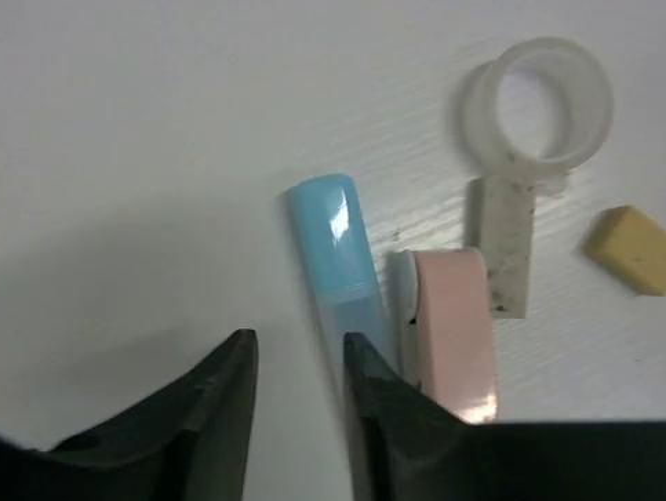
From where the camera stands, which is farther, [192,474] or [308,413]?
[308,413]

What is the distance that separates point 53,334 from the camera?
0.648ft

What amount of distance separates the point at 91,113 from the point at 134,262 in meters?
0.058

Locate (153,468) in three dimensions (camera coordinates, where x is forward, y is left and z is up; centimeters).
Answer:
(6.3, 2.2, -2.6)

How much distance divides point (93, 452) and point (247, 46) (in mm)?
175

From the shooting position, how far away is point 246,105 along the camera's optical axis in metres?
0.207

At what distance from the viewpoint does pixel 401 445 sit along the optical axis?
6.9 cm

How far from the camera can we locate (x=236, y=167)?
0.675 feet

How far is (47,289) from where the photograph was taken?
7.79 inches

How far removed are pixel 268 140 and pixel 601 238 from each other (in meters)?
0.136

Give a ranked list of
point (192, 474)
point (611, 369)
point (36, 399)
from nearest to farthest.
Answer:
point (192, 474), point (36, 399), point (611, 369)

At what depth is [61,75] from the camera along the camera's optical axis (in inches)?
7.89

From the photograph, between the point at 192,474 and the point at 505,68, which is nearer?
the point at 192,474

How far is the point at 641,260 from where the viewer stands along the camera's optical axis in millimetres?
210

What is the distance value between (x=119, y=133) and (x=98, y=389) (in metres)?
0.097

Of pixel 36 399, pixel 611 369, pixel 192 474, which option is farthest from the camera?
pixel 611 369

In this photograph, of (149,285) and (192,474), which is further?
(149,285)

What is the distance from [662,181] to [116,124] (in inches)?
8.54

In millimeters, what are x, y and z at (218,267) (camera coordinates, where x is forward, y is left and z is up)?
(204, 44, -6)

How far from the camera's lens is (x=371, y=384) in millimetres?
101

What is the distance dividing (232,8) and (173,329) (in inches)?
4.85

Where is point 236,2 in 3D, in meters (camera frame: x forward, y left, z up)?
(0.207, 0.037, 0.094)

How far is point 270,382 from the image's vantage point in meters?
0.205
